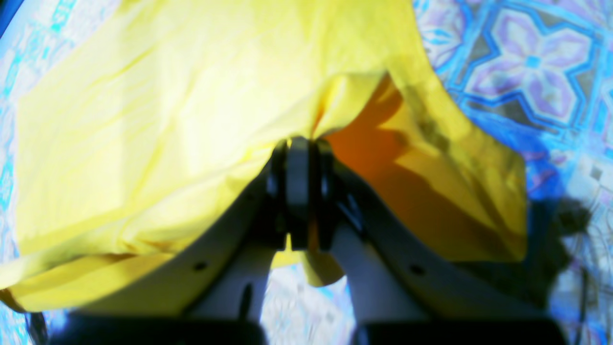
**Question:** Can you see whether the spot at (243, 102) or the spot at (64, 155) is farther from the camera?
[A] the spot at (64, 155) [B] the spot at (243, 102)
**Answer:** A

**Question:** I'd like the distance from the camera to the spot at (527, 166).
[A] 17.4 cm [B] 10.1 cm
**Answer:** A

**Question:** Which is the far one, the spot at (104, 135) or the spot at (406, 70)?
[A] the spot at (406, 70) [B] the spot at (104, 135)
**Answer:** B

